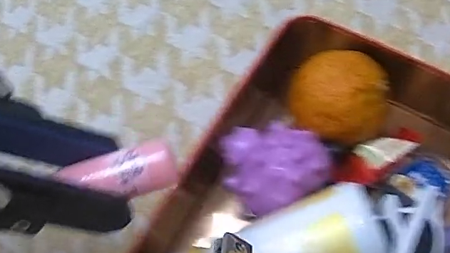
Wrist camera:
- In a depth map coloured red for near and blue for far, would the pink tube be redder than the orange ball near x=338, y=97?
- Yes
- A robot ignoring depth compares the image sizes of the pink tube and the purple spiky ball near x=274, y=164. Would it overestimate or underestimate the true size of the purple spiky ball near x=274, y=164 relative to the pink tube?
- Underestimate
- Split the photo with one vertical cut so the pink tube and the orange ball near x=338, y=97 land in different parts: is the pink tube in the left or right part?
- Left
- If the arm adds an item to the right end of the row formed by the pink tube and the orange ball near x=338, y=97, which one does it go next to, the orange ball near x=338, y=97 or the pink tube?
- The orange ball
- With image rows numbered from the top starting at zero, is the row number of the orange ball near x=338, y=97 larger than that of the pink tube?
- No
